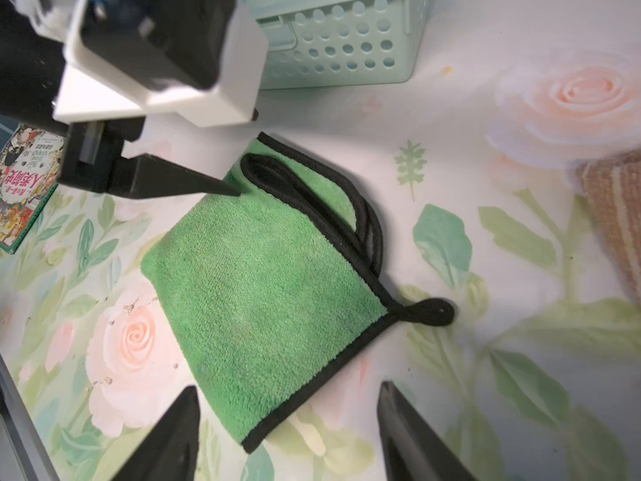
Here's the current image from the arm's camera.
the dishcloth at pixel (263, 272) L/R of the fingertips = left
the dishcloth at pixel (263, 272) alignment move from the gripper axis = 0.5 in to the left, 1.4 in down
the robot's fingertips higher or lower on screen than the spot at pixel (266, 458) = higher
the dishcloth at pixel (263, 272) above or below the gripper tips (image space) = above
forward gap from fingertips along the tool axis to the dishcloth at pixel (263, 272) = 4.4 in
